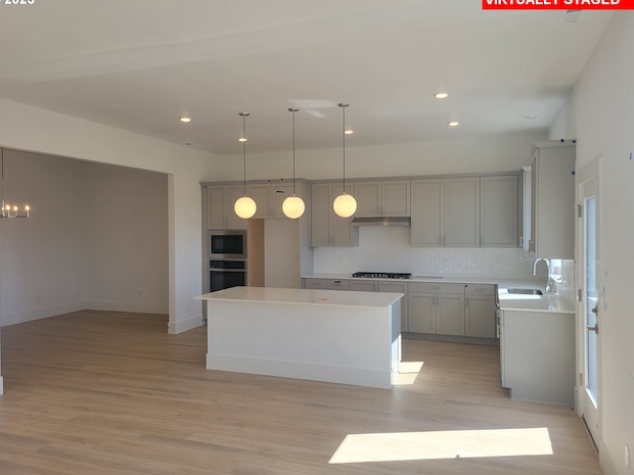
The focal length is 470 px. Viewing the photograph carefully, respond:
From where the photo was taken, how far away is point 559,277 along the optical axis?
5224 millimetres

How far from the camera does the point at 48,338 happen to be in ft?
22.7

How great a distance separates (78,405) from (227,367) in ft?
5.09

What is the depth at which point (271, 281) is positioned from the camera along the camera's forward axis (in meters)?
7.69

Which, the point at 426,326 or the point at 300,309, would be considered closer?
the point at 300,309

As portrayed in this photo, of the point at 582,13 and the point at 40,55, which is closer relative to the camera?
the point at 582,13

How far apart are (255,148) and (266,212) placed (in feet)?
3.53

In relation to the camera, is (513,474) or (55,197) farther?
(55,197)

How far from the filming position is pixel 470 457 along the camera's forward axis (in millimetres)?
3242

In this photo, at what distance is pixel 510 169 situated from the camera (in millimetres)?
6775

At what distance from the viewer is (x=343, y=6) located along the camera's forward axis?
2945mm

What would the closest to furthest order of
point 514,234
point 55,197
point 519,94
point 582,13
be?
point 582,13
point 519,94
point 514,234
point 55,197

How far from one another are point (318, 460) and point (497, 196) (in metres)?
4.65

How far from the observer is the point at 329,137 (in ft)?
22.0

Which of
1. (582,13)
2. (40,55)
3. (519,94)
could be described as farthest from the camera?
(519,94)

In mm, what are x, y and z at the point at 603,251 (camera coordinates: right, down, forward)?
(1869, 93, 3077)

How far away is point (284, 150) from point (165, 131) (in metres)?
2.16

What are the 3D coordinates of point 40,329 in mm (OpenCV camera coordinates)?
(-4440, 1477, 7544)

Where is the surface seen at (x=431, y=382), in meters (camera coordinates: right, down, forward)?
(1.16, 1.48, 4.81)

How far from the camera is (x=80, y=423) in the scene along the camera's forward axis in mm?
3862

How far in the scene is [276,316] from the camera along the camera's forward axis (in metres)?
5.13

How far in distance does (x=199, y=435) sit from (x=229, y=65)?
291cm

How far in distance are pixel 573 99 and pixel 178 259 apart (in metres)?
5.62
